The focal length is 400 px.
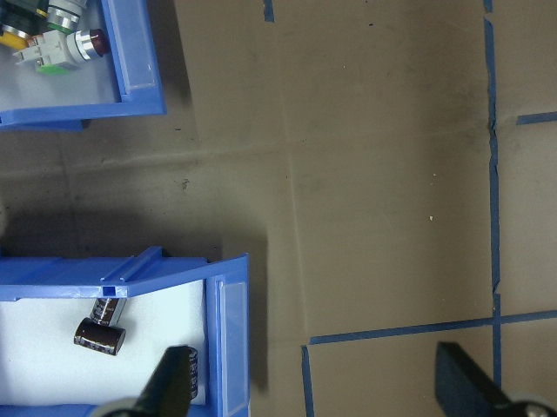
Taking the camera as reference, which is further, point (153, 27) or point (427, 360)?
point (427, 360)

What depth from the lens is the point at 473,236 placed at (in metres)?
0.473

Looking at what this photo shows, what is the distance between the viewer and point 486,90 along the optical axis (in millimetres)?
447

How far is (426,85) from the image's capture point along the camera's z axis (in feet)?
1.460

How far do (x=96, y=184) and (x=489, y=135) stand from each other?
0.449 metres

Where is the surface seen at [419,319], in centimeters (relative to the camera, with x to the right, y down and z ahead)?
(16.7, 13.5, 48.8)

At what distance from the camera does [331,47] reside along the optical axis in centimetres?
43.7

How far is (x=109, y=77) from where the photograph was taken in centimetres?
41.9

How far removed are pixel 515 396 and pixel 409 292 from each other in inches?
7.76

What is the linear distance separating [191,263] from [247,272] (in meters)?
0.066

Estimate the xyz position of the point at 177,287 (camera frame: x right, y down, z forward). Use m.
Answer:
(-0.117, 0.089, 0.452)

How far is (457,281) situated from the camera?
0.481 meters

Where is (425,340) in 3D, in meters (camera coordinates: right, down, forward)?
(0.175, 0.163, 0.493)

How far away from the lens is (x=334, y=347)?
492mm

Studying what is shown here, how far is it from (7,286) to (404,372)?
17.24 inches

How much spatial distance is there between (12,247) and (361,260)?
409 mm

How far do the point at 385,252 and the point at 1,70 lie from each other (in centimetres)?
46.0

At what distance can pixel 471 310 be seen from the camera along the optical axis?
48.7 cm

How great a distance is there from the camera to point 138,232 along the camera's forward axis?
0.467 m
